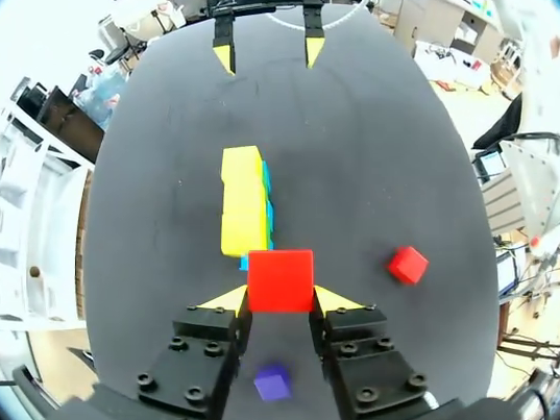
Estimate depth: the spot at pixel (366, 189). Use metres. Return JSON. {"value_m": 0.260}
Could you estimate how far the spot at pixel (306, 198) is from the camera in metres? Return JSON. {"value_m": 0.263}
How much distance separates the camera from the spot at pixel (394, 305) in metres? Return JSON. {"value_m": 0.216}
